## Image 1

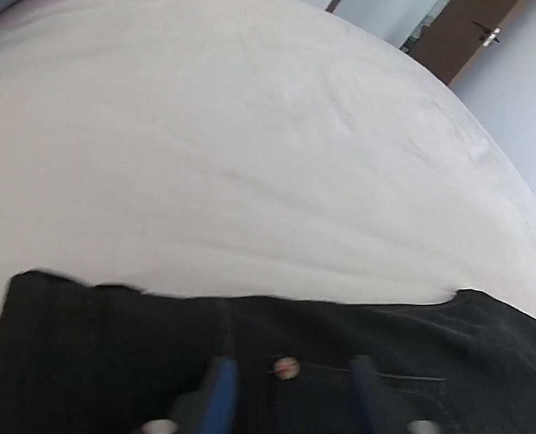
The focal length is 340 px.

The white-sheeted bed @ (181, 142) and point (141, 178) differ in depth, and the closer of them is point (141, 178).
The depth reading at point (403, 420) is 7.3 centimeters.
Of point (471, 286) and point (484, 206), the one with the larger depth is point (484, 206).
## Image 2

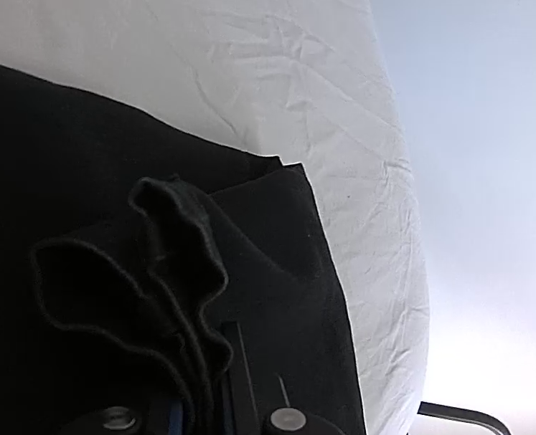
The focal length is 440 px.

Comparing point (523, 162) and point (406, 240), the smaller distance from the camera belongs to point (406, 240).
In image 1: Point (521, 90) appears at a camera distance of 163.3 centimeters.
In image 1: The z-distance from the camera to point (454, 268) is 31.3 centimeters.
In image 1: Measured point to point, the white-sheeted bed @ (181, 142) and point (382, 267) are 18.8 centimeters apart.
